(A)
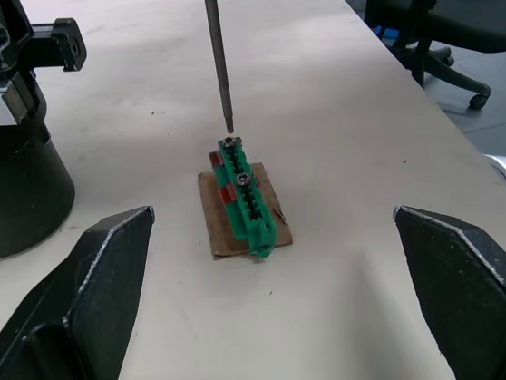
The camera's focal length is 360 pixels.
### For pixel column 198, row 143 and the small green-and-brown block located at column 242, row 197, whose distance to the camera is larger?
Pixel column 198, row 143

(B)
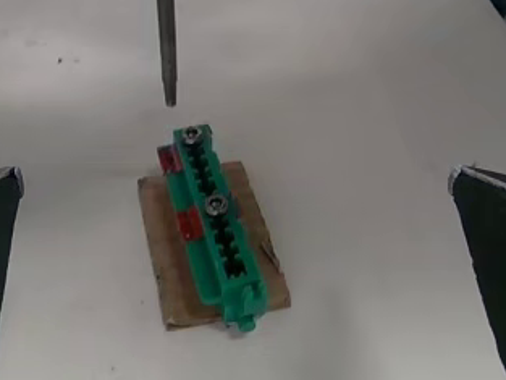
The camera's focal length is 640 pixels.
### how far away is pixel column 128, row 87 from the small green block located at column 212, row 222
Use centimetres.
Approx. 6.2 cm

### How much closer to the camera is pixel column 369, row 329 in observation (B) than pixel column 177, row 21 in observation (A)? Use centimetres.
11.1 cm

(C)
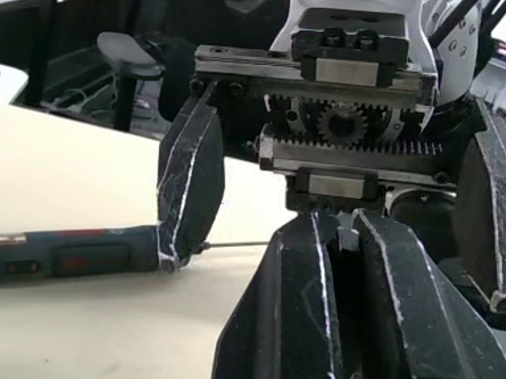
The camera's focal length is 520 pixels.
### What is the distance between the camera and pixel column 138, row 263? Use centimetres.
Approx. 43.0 cm

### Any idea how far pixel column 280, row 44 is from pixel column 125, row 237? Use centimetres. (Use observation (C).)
Approx. 29.3 cm

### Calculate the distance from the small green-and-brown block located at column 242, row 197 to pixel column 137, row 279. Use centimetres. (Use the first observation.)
Approx. 4.5 cm

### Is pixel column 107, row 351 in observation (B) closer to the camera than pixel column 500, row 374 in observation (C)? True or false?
False

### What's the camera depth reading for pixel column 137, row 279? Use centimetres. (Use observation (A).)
Approx. 8.9 cm

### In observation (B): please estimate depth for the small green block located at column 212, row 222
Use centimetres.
Approx. 14.0 cm

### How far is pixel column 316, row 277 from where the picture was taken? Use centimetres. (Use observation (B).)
Approx. 15.3 cm

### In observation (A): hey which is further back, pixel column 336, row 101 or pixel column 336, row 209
Pixel column 336, row 101

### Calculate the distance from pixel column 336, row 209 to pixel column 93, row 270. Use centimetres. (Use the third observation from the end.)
Approx. 9.7 cm

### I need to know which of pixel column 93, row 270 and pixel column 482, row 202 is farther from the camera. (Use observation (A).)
Pixel column 482, row 202

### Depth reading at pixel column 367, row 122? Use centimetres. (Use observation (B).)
Approx. 18.3 cm

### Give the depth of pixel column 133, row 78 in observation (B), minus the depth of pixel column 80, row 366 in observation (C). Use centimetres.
-15.8 cm

